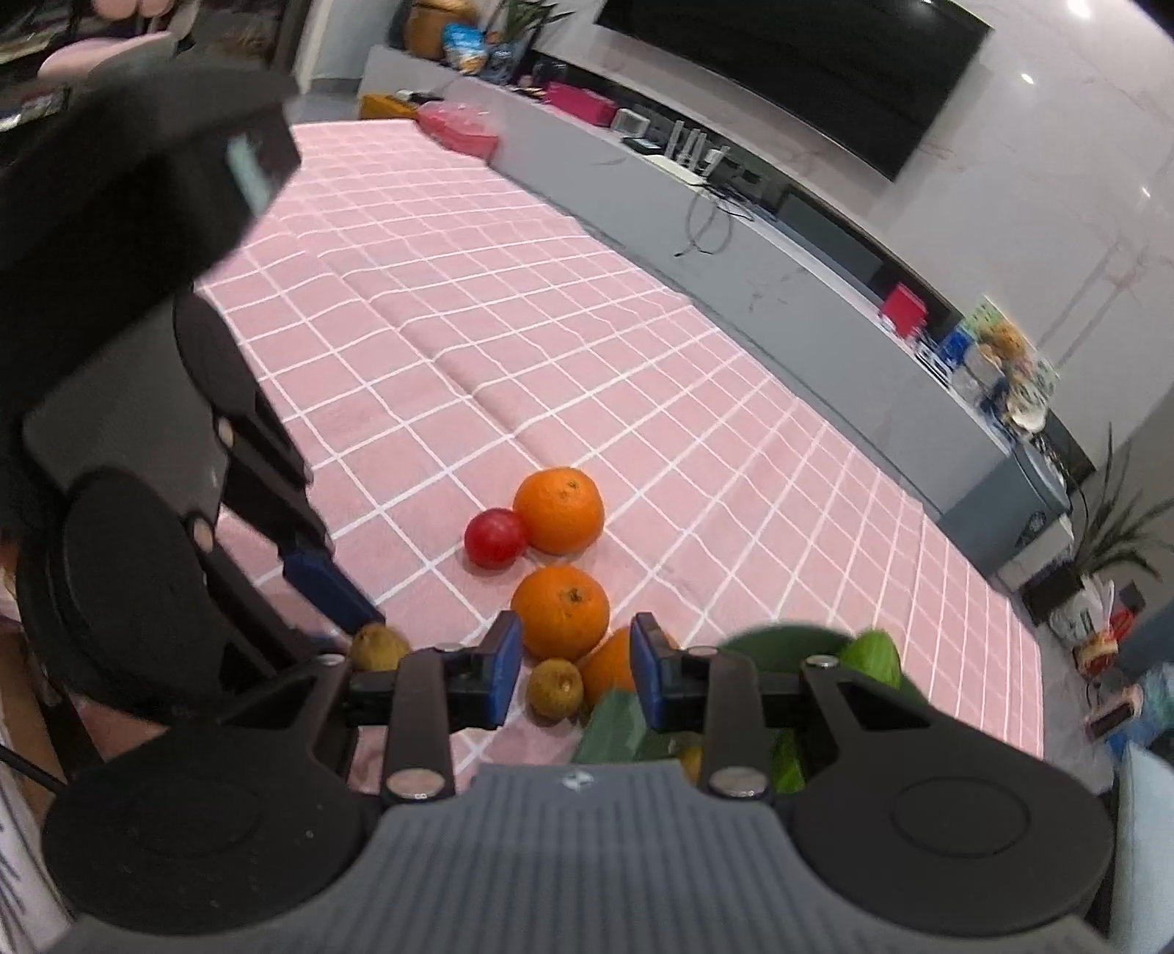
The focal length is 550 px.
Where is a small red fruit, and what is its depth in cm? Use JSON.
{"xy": [495, 534], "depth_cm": 25.2}
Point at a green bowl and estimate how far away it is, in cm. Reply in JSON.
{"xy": [617, 733], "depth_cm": 14.8}
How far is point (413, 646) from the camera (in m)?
0.223
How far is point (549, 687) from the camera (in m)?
0.215
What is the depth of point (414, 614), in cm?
23.3
